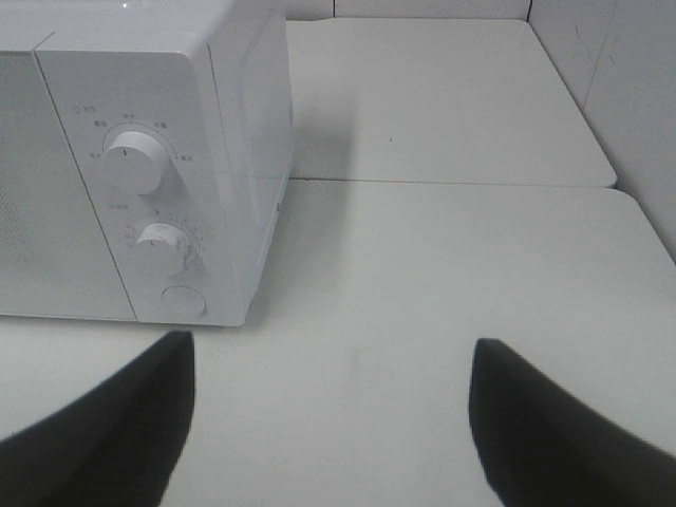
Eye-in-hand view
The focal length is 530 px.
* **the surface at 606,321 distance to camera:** 45.2 centimeters.
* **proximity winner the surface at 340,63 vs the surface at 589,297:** The surface at 589,297.
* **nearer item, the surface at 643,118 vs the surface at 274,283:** The surface at 274,283.
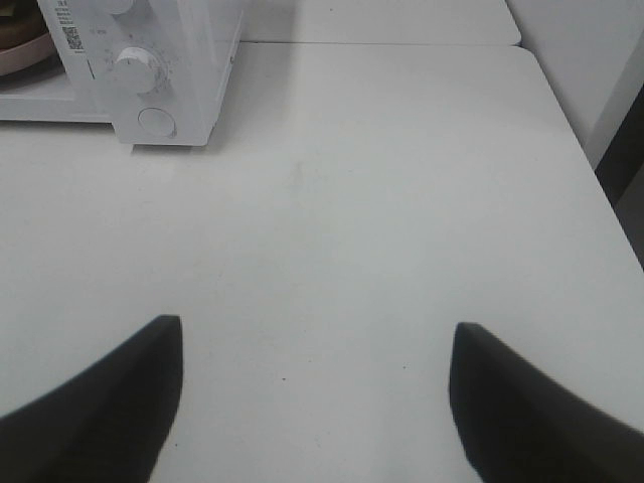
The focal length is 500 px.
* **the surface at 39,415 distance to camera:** 7.8 centimeters.
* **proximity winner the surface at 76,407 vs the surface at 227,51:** The surface at 76,407.
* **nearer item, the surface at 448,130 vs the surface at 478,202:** The surface at 478,202.
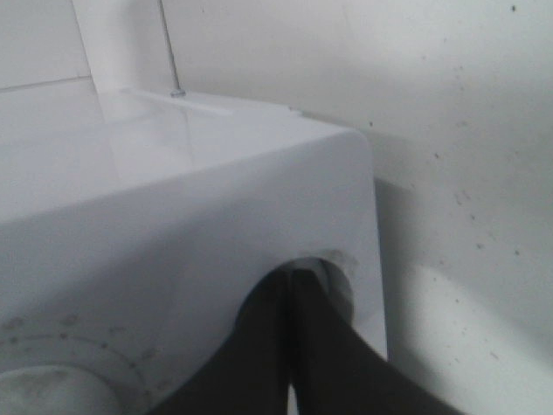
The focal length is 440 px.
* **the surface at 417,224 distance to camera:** 12.8 centimeters.
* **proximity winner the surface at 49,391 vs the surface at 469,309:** The surface at 49,391.
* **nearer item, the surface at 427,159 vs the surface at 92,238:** The surface at 92,238.
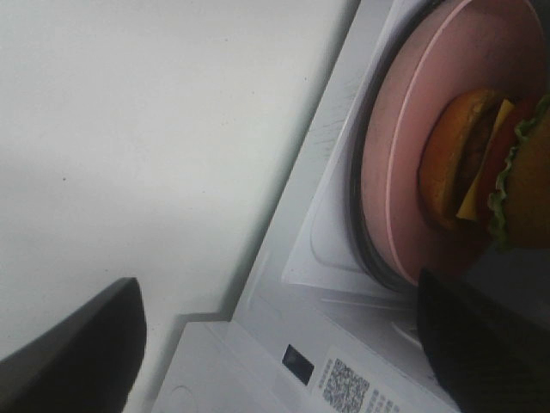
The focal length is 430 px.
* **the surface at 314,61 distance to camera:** 29.9 centimeters.
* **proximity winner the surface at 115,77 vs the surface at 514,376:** The surface at 514,376.
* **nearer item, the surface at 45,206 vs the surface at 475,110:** The surface at 45,206.
